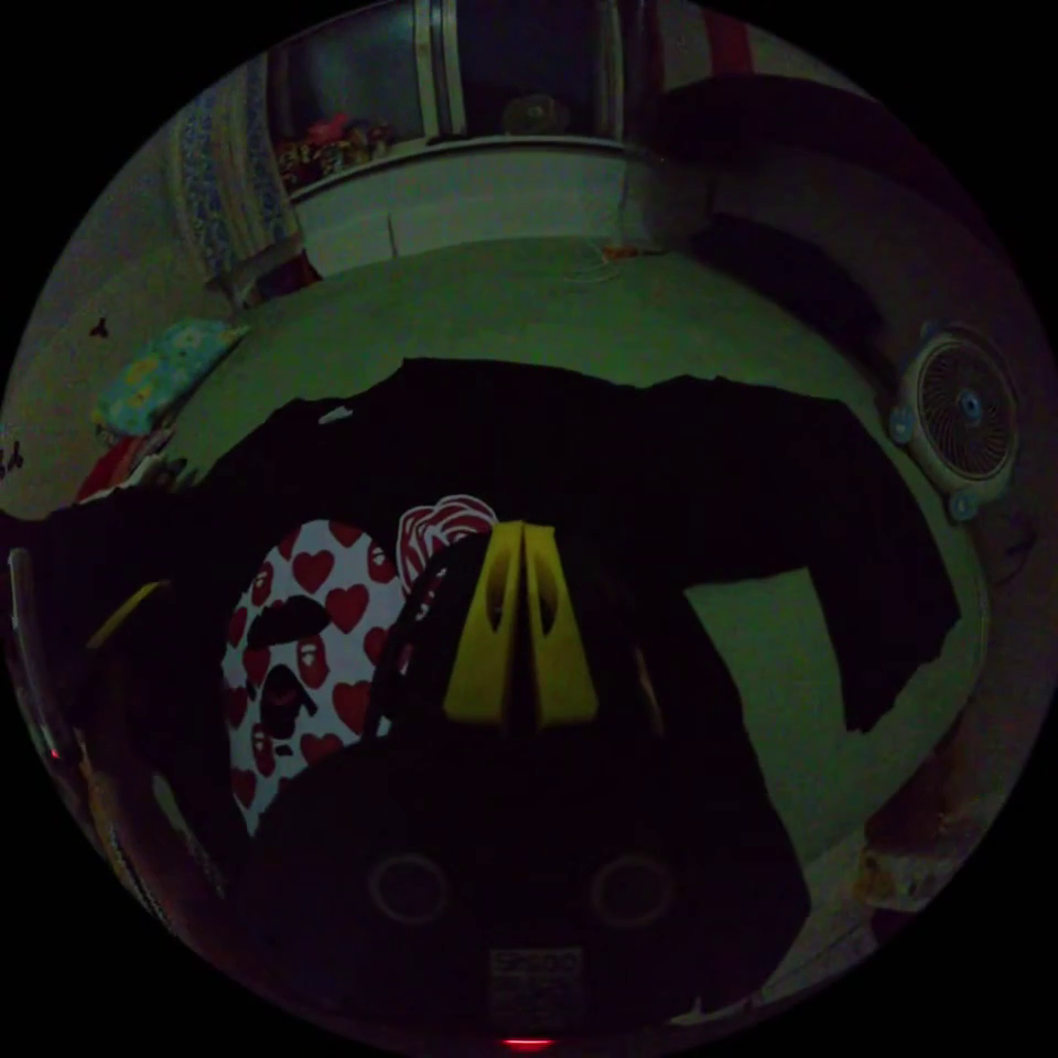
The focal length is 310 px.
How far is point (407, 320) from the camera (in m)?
0.55
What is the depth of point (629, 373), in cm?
39.2
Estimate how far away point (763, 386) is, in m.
0.35
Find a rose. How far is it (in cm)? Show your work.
Pixel: (424, 530)
Edges: (398, 558), (476, 499)
Span in pixels = sqrt((476 - 398)^2 + (558 - 499)^2) = 98 px
Real span: about 9.5 cm
Depth = focal length * real span / span in pixels = 310 * 9.5 / 98 = 30.1 cm
